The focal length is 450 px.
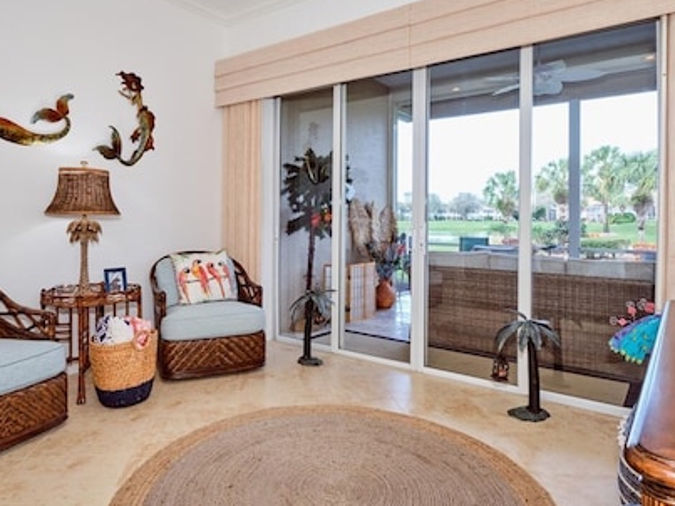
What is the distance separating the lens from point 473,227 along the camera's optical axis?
309cm

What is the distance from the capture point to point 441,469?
2080 mm

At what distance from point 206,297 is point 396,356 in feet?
5.01

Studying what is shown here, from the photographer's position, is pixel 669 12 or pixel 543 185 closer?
pixel 669 12

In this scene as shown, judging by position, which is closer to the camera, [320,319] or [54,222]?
[54,222]

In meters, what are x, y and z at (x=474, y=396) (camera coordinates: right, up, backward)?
(0.86, -0.89, -2.90)

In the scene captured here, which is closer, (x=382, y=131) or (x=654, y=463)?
(x=654, y=463)

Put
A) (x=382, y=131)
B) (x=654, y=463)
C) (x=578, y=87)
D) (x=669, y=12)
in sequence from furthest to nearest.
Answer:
1. (x=382, y=131)
2. (x=578, y=87)
3. (x=669, y=12)
4. (x=654, y=463)

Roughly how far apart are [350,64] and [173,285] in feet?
7.05

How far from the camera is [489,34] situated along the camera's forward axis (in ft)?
8.95

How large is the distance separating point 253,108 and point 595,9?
2679mm

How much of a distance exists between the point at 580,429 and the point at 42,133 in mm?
3737

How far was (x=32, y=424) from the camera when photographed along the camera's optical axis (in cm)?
226

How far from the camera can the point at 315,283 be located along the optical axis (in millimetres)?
4033

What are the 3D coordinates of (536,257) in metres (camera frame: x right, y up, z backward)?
(1.25, -0.02, -2.84)

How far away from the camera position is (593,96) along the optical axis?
261 cm

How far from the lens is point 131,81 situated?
135 inches

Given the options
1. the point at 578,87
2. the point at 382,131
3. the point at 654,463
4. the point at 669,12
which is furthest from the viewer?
the point at 382,131

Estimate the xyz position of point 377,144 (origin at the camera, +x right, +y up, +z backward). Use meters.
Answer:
(0.32, 0.88, -3.57)

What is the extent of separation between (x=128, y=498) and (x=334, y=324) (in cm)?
214

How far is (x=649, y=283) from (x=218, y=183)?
3443mm

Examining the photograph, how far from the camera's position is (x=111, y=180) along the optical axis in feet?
11.1

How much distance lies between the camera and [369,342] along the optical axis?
381 cm
